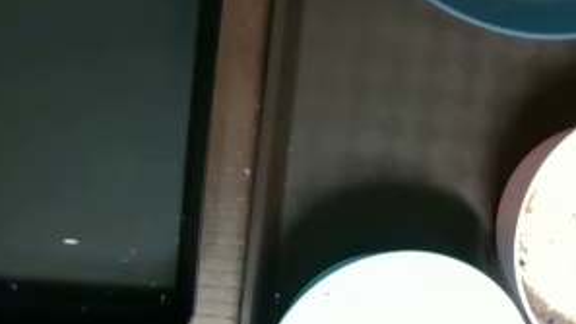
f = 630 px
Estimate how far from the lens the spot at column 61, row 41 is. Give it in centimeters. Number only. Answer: 27.6
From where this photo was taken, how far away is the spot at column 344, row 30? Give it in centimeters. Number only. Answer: 28.9
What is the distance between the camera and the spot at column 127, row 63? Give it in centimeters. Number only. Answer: 28.0
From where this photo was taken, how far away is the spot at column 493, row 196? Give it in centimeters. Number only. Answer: 30.3
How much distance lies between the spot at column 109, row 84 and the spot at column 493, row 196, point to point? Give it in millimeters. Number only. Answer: 187
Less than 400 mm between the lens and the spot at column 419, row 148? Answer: yes
